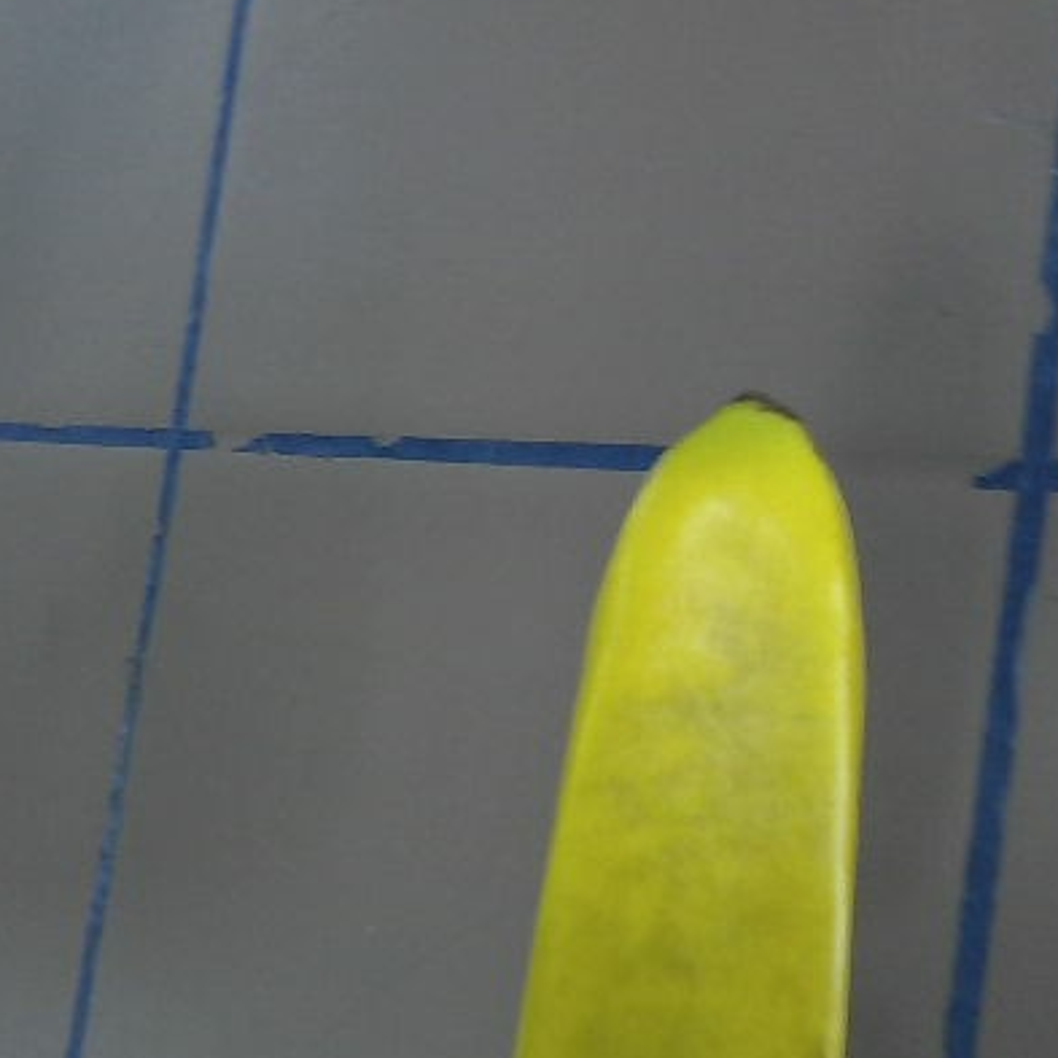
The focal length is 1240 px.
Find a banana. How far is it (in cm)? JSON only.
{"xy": [679, 1048], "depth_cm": 13.6}
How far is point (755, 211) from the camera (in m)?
0.45
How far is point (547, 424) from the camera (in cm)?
49.1
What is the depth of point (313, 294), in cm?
56.8
